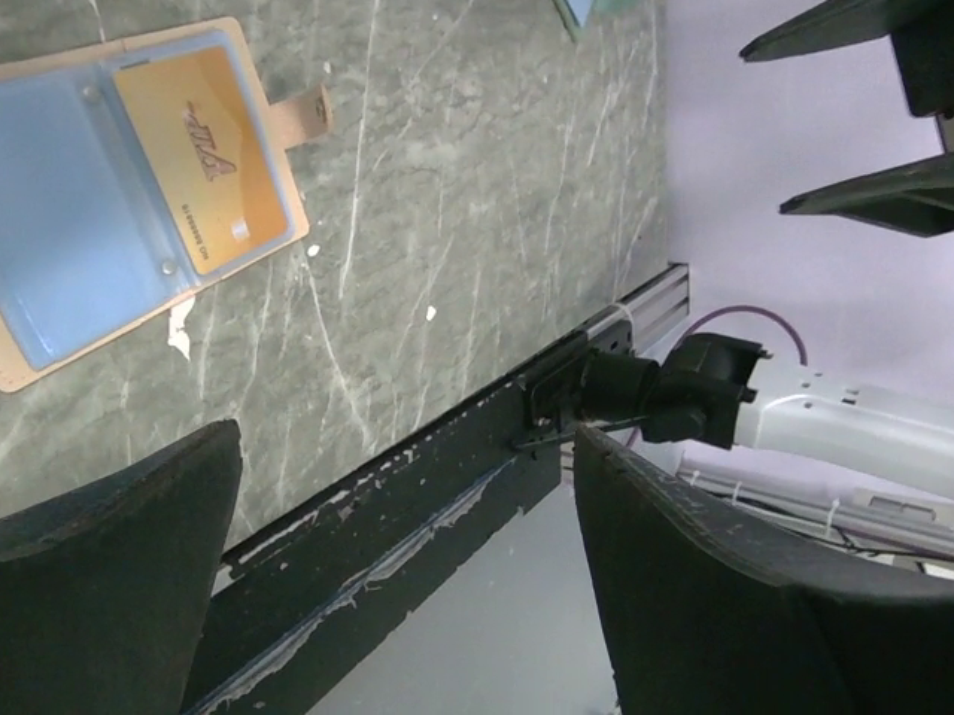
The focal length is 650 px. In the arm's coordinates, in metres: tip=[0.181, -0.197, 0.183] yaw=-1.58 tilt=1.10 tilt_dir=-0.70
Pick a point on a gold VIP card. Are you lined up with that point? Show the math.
Gold VIP card: pixel (179, 90)
Where the gripper would land if lowered vertically: (76, 364)
Offset right in the picture ≈ 0.042 m
Offset up in the picture ≈ 0.112 m
Picture right, in the arm's axes = (cos(yaw), sin(yaw)) = (cos(-1.58), sin(-1.58)) = (-0.009, -1.000)
Picture up, in the arm's axes = (-sin(yaw), cos(yaw)) = (1.000, -0.009)
Move = offset right × picture right + offset up × picture up = 0.042 × (-0.009, -1.000) + 0.112 × (1.000, -0.009) = (0.112, -0.043) m
Goal = tip + move = (0.181, -0.197) + (0.112, -0.043) = (0.293, -0.240) m
Length of the move = √(0.112² + (-0.043)²) = 0.120 m
Lined up (within 0.02 m)? 0.120 ≥ 0.02, so no
